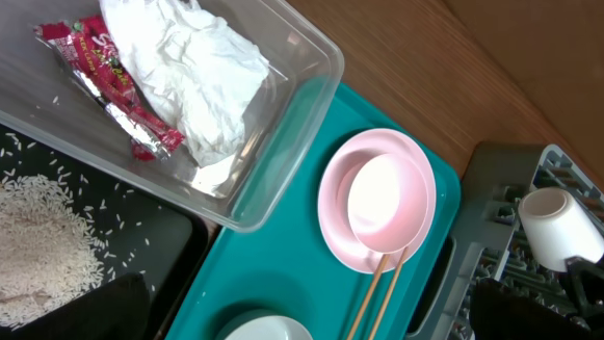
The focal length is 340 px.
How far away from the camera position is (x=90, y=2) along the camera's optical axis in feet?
1.03

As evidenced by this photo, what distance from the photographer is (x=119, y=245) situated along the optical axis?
0.33m

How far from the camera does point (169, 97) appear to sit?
0.32m

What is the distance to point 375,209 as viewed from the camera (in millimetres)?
447

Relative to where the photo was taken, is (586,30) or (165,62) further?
(586,30)

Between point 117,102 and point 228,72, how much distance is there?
0.10 meters

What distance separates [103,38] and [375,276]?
0.38 metres

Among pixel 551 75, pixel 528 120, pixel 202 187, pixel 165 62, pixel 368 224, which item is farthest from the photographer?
pixel 528 120

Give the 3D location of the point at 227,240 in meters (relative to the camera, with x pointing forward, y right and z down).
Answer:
(0.373, -0.082, 0.078)

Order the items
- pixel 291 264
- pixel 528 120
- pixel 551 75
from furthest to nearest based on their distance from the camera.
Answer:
pixel 528 120 > pixel 551 75 > pixel 291 264

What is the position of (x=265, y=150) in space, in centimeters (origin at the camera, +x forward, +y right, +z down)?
(37.5, -4.0, -2.2)

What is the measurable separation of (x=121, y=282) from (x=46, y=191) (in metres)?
0.29

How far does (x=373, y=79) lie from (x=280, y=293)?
0.30m

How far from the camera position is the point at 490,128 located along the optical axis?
549 mm

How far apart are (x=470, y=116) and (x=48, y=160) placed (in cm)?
54.7

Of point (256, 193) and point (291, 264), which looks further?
point (291, 264)

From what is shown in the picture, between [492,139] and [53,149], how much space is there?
594mm

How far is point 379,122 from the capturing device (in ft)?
1.45

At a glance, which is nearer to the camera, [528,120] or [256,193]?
[256,193]

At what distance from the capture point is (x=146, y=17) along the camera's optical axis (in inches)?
11.64

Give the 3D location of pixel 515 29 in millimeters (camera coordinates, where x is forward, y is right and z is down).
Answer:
(469, 304, -200)

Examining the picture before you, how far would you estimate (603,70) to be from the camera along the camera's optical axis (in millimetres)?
453

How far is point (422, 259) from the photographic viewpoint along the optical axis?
490mm
